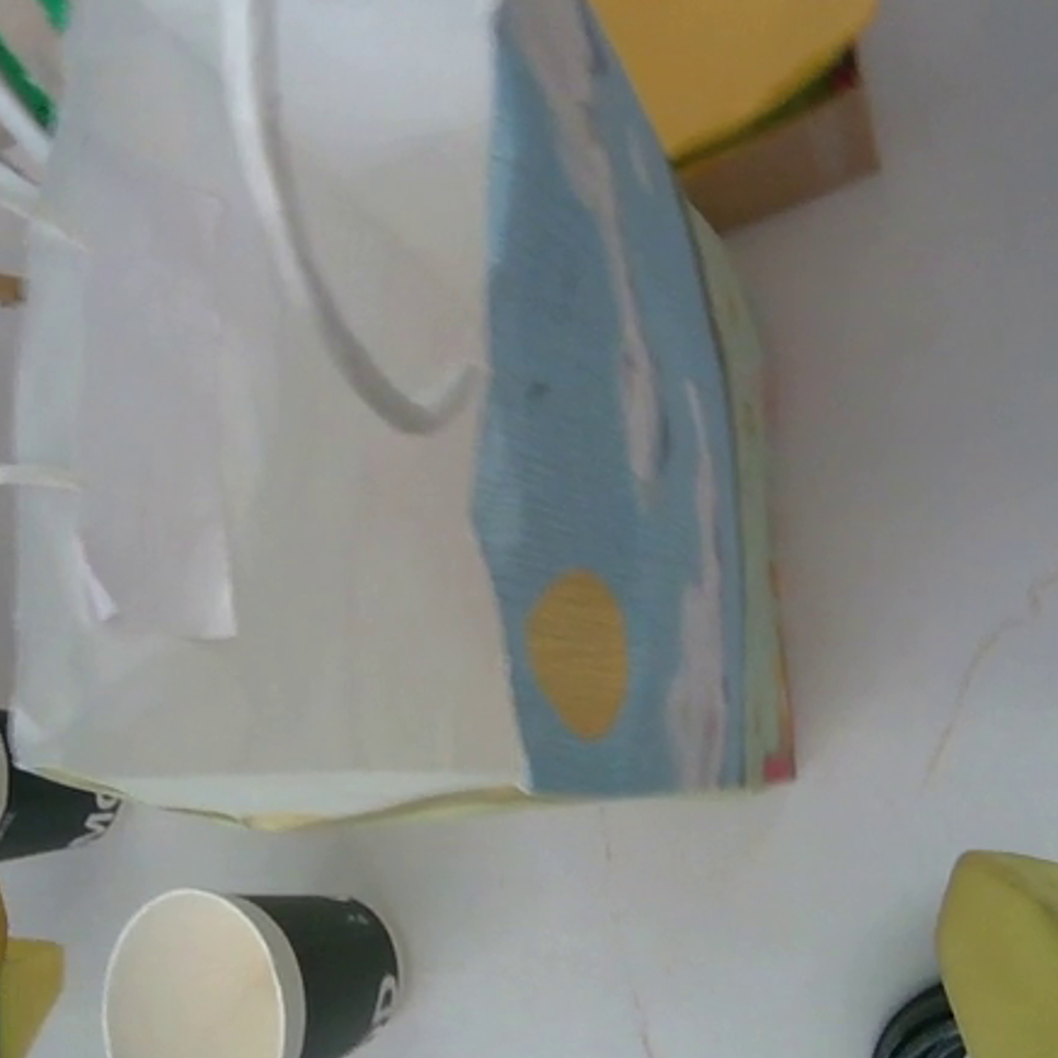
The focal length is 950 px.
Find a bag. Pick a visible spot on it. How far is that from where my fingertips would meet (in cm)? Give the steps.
Where the fingertips would meet: pixel (471, 899), depth ≈ 9.4 cm
Bag: pixel (294, 558), depth ≈ 27.4 cm
Ahead = object depth − fingertip depth = 27.4 − 9.4 = 18.0 cm
Right of the fingertips ≈ -4.8 cm
Down from the fingertips ≈ -3.4 cm
Total distance = √(ahead² + right² + down²) = √(18.0² + (-4.8)² + (-3.4)²) = 18.9 cm
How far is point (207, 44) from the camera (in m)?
0.270
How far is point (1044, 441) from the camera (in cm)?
35.4
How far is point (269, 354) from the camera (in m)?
0.284
